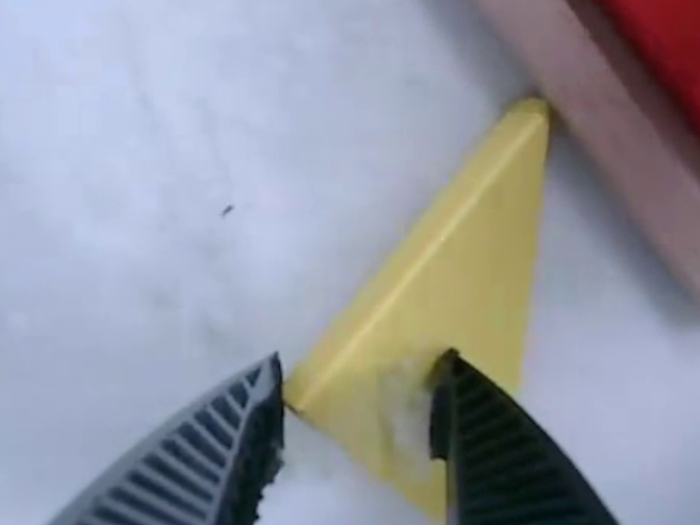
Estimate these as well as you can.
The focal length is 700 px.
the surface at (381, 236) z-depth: 14 centimeters
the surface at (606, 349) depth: 15 centimeters
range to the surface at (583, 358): 15 centimeters
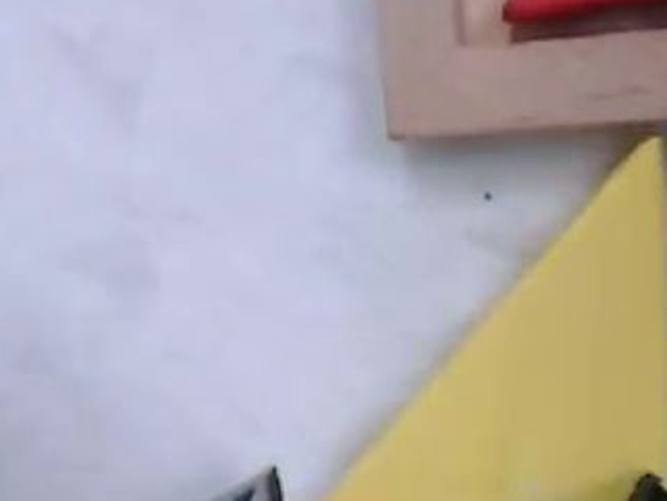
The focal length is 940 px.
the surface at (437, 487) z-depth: 15 centimeters
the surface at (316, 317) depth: 15 centimeters
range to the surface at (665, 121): 13 centimeters
